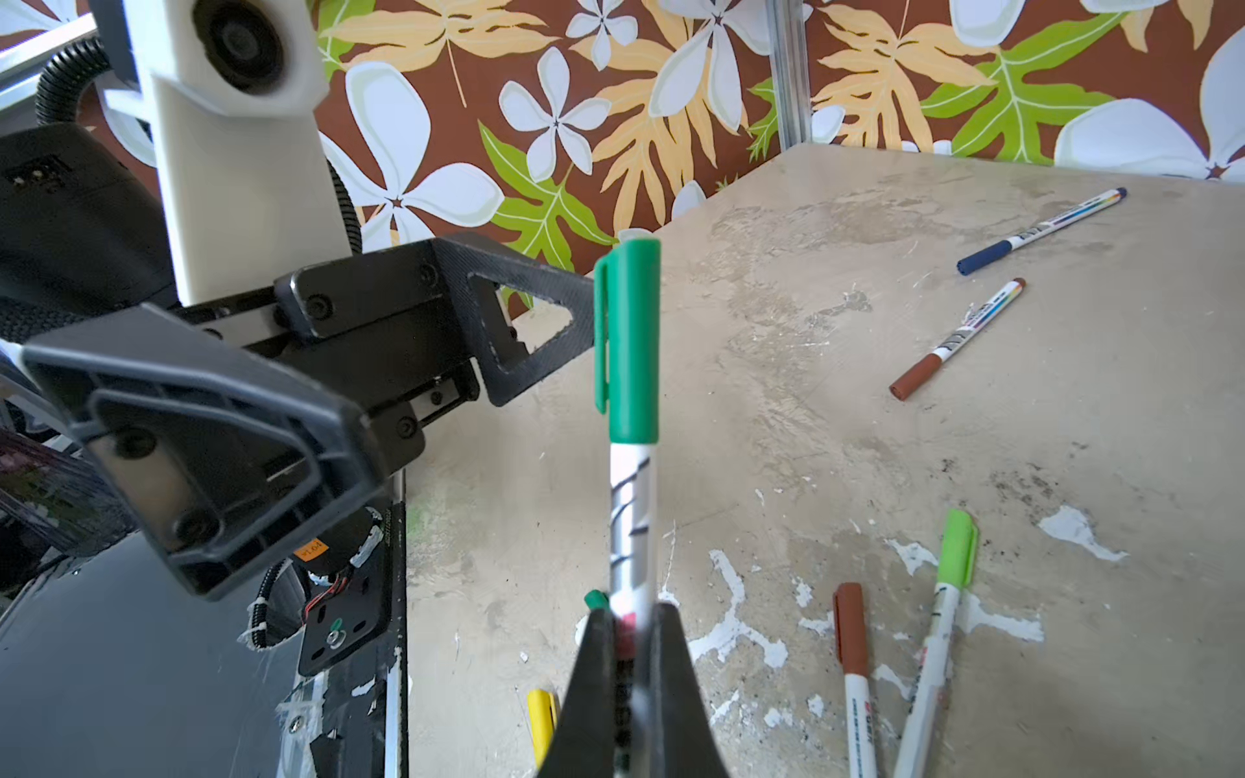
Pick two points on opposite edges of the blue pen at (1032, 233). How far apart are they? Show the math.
Physical span: about 14.4 cm
Endpoints: (958, 269), (1125, 189)
Span in pixels = sqrt((1125 - 958)^2 + (269 - 189)^2) = 185 px
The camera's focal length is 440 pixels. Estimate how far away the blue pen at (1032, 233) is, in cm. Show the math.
Distance from the camera = focal length * physical span / span in pixels = 440 * 14.4 / 185 = 34.2 cm
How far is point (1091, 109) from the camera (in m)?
0.415
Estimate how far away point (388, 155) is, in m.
0.533
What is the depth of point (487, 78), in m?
0.539
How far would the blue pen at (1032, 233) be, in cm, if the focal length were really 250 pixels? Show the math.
Distance from the camera = focal length * physical span / span in pixels = 250 * 14.4 / 185 = 19.5 cm
